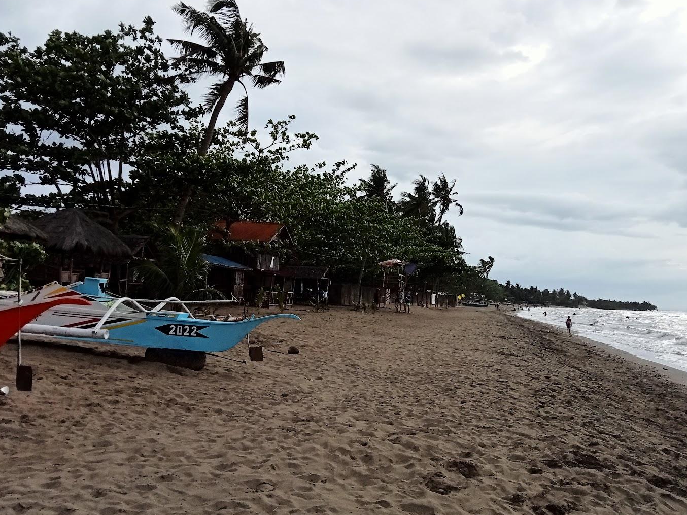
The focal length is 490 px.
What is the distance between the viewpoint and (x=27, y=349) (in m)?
7.16

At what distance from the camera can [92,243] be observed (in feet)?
50.0

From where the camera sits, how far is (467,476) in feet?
13.6

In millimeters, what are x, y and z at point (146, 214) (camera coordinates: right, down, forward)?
(-7910, -1713, 19899)

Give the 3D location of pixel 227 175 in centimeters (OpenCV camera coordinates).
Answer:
(-407, -288, 1731)

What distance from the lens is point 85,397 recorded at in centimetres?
554

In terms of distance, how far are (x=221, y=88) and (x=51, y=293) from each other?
15.3 m

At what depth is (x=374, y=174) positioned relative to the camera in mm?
39797

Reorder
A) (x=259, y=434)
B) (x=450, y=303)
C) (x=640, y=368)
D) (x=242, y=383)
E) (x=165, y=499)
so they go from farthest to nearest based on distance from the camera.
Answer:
(x=450, y=303), (x=640, y=368), (x=242, y=383), (x=259, y=434), (x=165, y=499)

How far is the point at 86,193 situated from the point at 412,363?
14.4 metres

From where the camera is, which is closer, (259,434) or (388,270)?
(259,434)

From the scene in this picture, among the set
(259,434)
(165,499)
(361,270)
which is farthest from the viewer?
(361,270)

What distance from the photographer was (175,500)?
11.0 feet

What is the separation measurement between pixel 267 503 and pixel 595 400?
700 centimetres

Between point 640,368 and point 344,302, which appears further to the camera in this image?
point 344,302

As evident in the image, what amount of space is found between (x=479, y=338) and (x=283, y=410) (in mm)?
13404

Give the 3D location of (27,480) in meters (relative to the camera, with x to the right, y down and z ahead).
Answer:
(-2.21, 1.56, 3.50)

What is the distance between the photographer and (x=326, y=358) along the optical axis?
979 cm

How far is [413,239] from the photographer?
3140 cm

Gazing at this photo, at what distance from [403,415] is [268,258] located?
20.2 m

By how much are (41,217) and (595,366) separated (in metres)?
17.9

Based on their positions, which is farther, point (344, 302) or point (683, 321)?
point (683, 321)

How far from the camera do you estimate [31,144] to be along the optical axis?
17.1 metres
